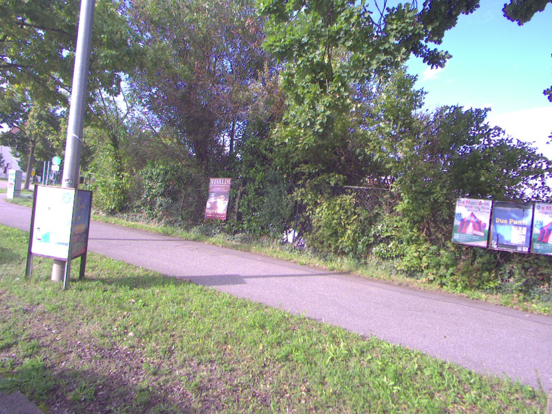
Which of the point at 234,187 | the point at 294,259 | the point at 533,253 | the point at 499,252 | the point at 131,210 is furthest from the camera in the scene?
the point at 131,210

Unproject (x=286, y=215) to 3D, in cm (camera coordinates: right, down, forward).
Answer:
(26, 21, 873)

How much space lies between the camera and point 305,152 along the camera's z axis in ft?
27.0

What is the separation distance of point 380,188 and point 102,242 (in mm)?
6831

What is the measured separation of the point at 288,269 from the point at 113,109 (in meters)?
10.7

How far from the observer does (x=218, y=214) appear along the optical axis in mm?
9999

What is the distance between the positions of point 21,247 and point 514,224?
30.4 ft

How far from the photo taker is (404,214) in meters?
7.69

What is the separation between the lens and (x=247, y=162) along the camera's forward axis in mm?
9656

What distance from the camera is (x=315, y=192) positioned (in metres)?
8.26

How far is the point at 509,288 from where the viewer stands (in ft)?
19.6

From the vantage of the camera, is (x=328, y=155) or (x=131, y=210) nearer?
(x=328, y=155)

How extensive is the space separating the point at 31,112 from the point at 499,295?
31683 millimetres

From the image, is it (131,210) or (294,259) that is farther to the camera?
(131,210)

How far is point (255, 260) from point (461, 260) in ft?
14.2

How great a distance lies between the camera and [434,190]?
6.73m

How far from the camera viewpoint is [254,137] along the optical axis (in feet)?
31.0

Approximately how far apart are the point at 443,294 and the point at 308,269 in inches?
105

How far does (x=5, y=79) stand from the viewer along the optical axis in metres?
9.08

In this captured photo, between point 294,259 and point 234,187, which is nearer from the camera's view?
point 294,259

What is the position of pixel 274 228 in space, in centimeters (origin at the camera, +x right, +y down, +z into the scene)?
(-4, 55, 903)

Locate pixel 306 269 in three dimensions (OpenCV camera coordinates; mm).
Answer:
(656, 1304, 7299)

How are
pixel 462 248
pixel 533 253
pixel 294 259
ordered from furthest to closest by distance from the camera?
pixel 294 259 > pixel 462 248 > pixel 533 253
